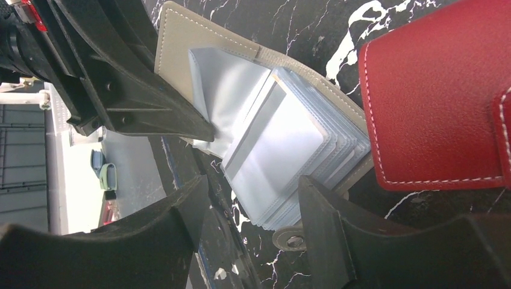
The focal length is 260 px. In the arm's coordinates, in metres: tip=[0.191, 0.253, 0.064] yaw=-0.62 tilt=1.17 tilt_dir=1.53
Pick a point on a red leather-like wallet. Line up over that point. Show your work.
Red leather-like wallet: at (433, 102)
Spot straight below the gripper: (276, 178)
Error right in the image ≈ 0.085 m
Error up in the image ≈ 0.035 m
Image right, in the arm's axes = (cos(yaw), sin(yaw)) = (cos(-0.62), sin(-0.62)) = (0.814, -0.581)
Image up, in the arm's axes = (-sin(yaw), cos(yaw)) = (0.581, 0.814)
Move = error right × image right + error up × image up = 0.085 × (0.814, -0.581) + 0.035 × (0.581, 0.814) = (0.090, -0.021) m
New position = tip + move = (0.191, 0.253) + (0.090, -0.021) = (0.281, 0.232) m
Distance to move = √(0.090² + (-0.021)²) = 0.092 m
Lined up before the move (within 0.02 m)? 0.092 ≥ 0.02, so no
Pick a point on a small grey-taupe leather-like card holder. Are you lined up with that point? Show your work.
Small grey-taupe leather-like card holder: at (181, 43)
Spot straight below the gripper: (276, 178)
Error right in the image ≈ -0.030 m
Error up in the image ≈ 0.080 m
Image right, in the arm's axes = (cos(yaw), sin(yaw)) = (cos(-0.62), sin(-0.62)) = (0.814, -0.581)
Image up, in the arm's axes = (-sin(yaw), cos(yaw)) = (0.581, 0.814)
Move = error right × image right + error up × image up = -0.030 × (0.814, -0.581) + 0.080 × (0.581, 0.814) = (0.022, 0.083) m
New position = tip + move = (0.191, 0.253) + (0.022, 0.083) = (0.213, 0.336) m
Distance to move = √(0.022² + 0.083²) = 0.086 m
Lined up (within 0.02 m)? 0.086 ≥ 0.02, so no
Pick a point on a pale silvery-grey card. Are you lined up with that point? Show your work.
Pale silvery-grey card: at (277, 150)
Spot straight below the gripper: (276, 178)
Error right in the image ≈ 0.003 m
Error up in the image ≈ 0.017 m
Image right, in the arm's axes = (cos(yaw), sin(yaw)) = (cos(-0.62), sin(-0.62)) = (0.814, -0.581)
Image up, in the arm's axes = (-sin(yaw), cos(yaw)) = (0.581, 0.814)
Move = error right × image right + error up × image up = 0.003 × (0.814, -0.581) + 0.017 × (0.581, 0.814) = (0.012, 0.012) m
New position = tip + move = (0.191, 0.253) + (0.012, 0.012) = (0.203, 0.265) m
Distance to move = √(0.012² + 0.012²) = 0.017 m
Lined up (within 0.02 m)? 0.017 < 0.02, so yes
